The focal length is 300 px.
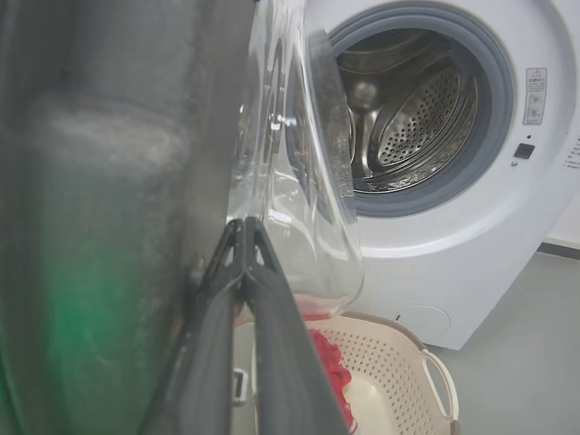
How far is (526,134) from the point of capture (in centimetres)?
49.1

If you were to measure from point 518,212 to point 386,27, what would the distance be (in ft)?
1.224

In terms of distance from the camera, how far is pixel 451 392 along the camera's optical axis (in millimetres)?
477

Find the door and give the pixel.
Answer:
(95, 182)

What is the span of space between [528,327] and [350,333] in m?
0.609

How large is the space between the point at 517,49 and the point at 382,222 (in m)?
0.329

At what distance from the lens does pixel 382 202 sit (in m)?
0.587

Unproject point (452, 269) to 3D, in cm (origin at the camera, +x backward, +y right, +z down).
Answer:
(-61.2, 31.1, 10.0)

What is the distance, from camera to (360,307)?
2.281ft

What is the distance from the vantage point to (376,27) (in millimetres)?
443

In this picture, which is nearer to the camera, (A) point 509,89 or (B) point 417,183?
(A) point 509,89

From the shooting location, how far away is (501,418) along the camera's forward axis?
2.108 ft

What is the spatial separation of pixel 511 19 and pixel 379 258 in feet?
1.391

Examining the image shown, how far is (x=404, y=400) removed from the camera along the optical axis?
0.572 m

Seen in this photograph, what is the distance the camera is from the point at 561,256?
1.244m

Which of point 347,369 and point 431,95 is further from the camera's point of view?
point 431,95

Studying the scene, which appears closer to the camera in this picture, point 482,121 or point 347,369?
point 482,121

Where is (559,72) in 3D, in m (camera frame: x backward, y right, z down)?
(-0.438, 0.379, -0.205)
